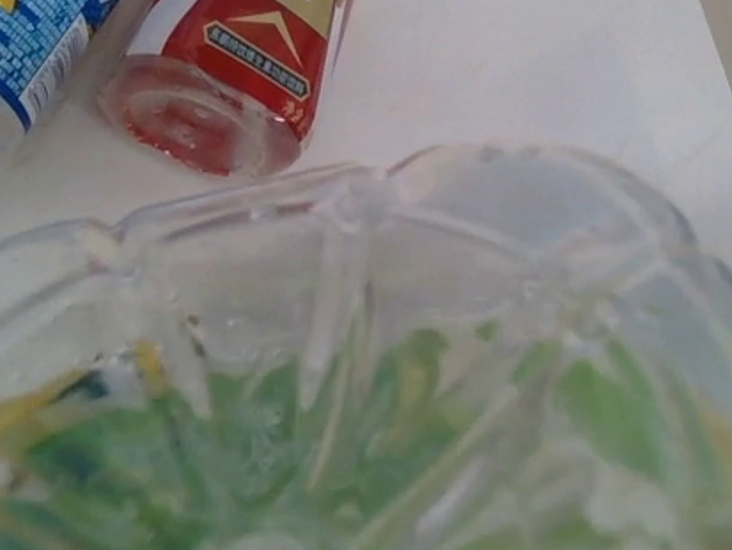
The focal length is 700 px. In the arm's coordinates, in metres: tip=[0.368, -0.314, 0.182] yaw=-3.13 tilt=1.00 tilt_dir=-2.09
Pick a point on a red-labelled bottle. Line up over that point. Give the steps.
Red-labelled bottle: pixel (220, 78)
Going straight down, the gripper lands at: (67, 437)
Gap right in the picture ≈ 0.013 m
Gap up in the picture ≈ 0.098 m
Picture right, in the arm's axes = (cos(yaw), sin(yaw)) = (cos(-3.13), sin(-3.13)) = (-1.000, -0.012)
Picture up, in the arm's axes = (-sin(yaw), cos(yaw)) = (0.012, -1.000)
Move = gap right × picture right + gap up × picture up = 0.013 × (-1.000, -0.012) + 0.098 × (0.012, -1.000) = (-0.012, -0.098) m
New position = tip + move = (0.368, -0.314) + (-0.012, -0.098) = (0.356, -0.412) m
Length of the move = √((-0.012)² + (-0.098)²) = 0.099 m
Lined up to begin with (within 0.02 m)? 0.099 ≥ 0.02, so no
